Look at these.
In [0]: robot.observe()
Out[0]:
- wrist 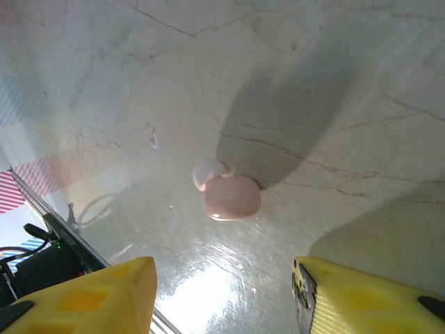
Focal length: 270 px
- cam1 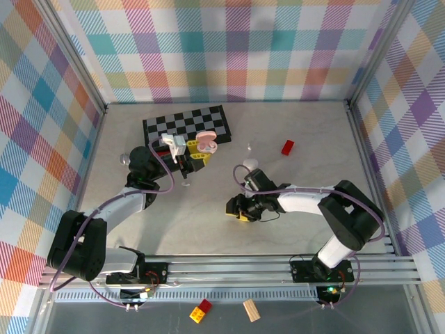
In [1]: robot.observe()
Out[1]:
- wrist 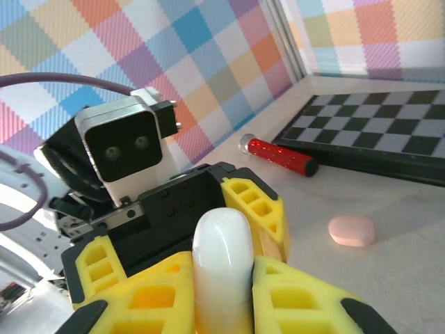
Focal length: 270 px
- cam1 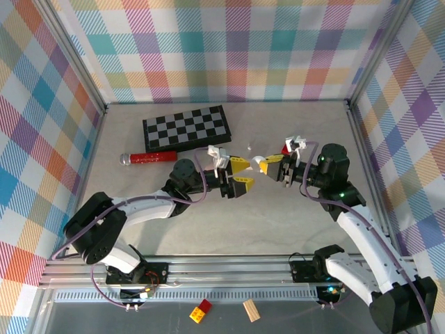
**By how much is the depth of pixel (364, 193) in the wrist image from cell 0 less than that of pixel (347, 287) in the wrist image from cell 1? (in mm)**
282mm

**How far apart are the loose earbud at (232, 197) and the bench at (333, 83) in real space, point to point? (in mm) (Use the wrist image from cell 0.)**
45mm

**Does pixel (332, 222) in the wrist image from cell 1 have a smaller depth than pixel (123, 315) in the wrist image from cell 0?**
no

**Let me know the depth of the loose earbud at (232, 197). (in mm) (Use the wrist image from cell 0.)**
88mm

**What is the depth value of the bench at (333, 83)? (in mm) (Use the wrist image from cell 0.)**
62mm

